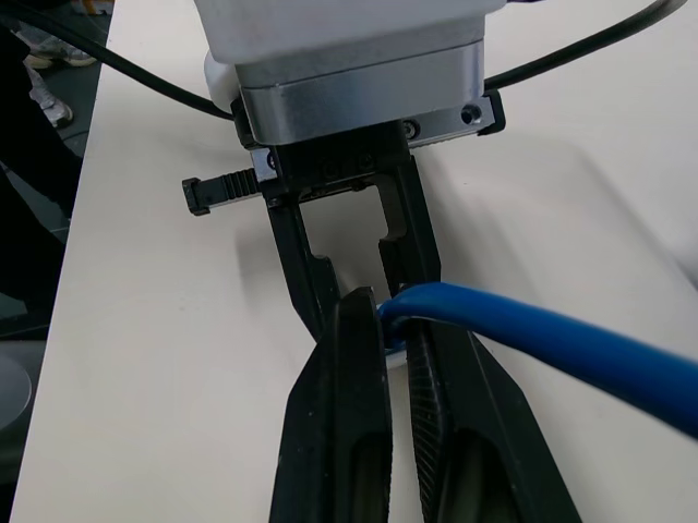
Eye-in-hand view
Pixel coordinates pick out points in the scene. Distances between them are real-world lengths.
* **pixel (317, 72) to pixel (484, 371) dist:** 2.4 inches.
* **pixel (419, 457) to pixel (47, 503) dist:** 5.4 inches.
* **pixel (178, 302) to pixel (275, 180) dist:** 3.1 inches.
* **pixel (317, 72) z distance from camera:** 3.2 inches.
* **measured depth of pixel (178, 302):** 6.8 inches.
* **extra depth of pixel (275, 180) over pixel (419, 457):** 2.0 inches.
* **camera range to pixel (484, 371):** 2.7 inches.
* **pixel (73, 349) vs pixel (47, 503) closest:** Pixel (47, 503).
